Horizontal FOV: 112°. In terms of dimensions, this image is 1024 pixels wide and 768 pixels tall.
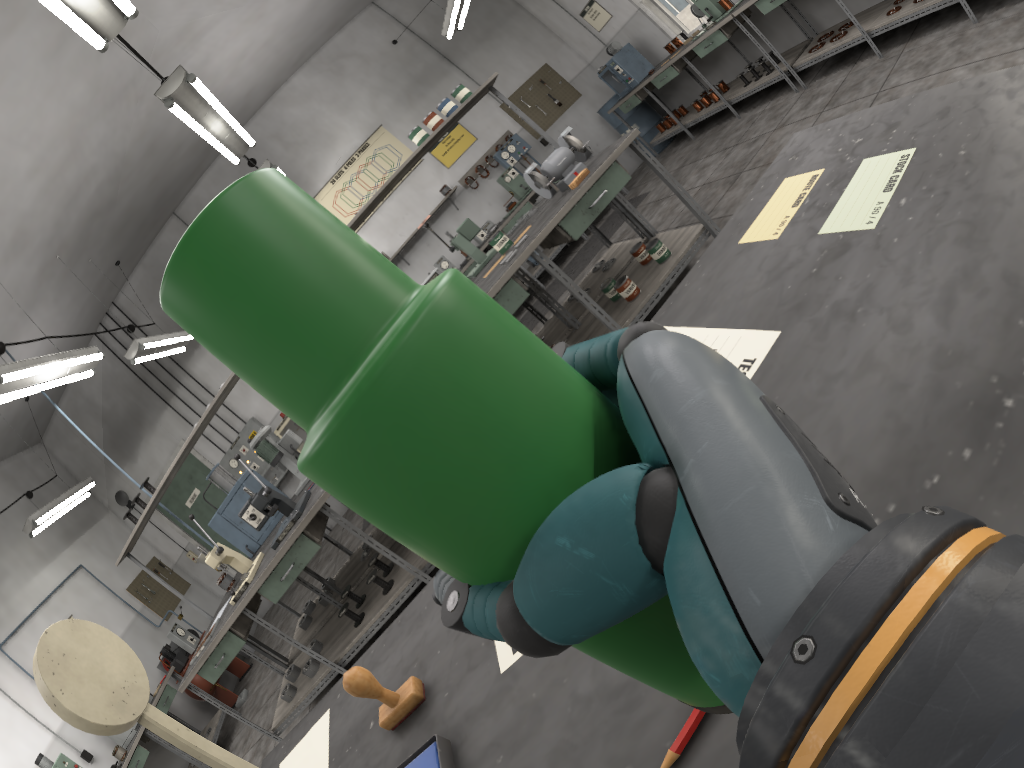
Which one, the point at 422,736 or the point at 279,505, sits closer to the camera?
the point at 422,736

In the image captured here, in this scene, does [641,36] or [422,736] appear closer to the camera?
[422,736]

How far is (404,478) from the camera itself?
12.2cm

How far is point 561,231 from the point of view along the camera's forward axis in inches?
88.24

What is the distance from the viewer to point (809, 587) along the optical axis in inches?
2.52

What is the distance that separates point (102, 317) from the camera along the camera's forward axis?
4.981 m

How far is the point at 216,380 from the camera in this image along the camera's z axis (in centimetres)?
547.6

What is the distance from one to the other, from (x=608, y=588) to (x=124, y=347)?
22.621 feet

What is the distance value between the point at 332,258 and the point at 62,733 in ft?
17.410

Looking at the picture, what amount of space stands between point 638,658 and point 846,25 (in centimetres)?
437.7

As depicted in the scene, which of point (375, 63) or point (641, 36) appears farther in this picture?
point (375, 63)

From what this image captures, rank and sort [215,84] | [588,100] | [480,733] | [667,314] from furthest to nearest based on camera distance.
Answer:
[588,100], [215,84], [667,314], [480,733]

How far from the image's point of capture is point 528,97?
5695 millimetres

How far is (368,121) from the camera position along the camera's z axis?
538.5cm

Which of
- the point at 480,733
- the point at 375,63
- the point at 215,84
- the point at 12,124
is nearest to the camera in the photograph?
the point at 480,733

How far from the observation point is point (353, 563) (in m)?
3.393

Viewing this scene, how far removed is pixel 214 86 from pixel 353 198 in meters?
2.069

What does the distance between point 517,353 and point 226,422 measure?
6391mm

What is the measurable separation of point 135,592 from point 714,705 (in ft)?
22.041

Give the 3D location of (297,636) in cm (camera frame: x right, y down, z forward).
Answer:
(-156.0, 183.6, 327.6)

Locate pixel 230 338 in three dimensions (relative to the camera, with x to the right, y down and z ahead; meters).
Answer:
(-0.072, -0.012, 0.121)

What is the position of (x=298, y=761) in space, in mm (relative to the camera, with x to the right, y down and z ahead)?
(-288, 510, 536)

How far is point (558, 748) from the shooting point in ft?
0.931
